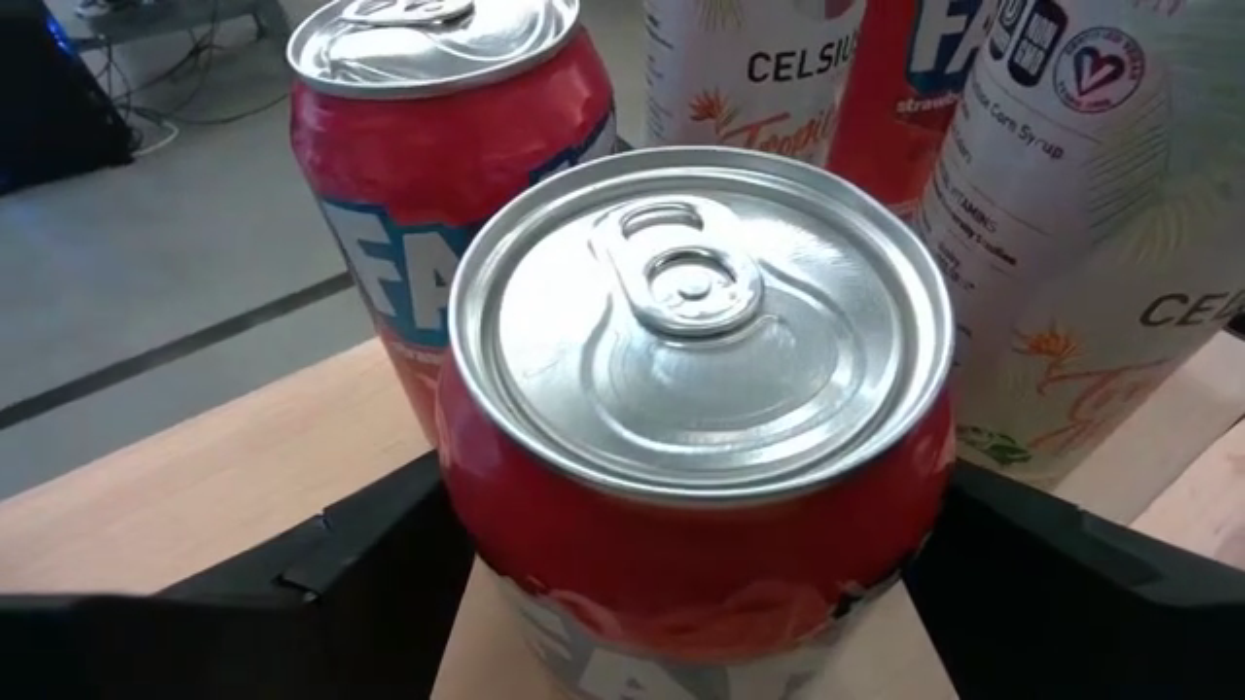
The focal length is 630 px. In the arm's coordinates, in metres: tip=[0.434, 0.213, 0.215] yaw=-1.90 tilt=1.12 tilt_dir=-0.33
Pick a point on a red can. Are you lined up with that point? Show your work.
Red can: at (691, 428)
Spot straight below the gripper: (685, 464)
Offset right in the image ~ -0.002 m
Offset up in the image ~ -0.024 m (as if seen from straight overhead; perspective puts the point's pixel above the landing spot)
Image right, in the arm's axes = (cos(yaw), sin(yaw)) = (cos(-1.90), sin(-1.90)) = (-0.323, -0.946)
Image up, in the arm's axes = (-sin(yaw), cos(yaw)) = (0.946, -0.323)
Move = offset right * image right + offset up * image up = -0.002 * (-0.323, -0.946) + (-0.024) * (0.946, -0.323) = (-0.022, 0.010) m
Target = tip + move = (0.434, 0.213) + (-0.022, 0.010) = (0.412, 0.223) m
Distance to move = sqrt((-0.022)**2 + 0.010**2) = 0.024 m
Lined up (within 0.02 m)? 0.024 >= 0.02, so no
